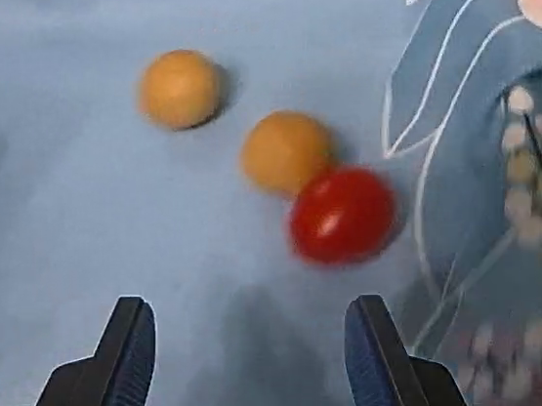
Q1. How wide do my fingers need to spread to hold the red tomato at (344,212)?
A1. I'd say 2.7 centimetres.

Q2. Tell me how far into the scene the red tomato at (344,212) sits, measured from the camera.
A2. Approximately 15.3 centimetres.

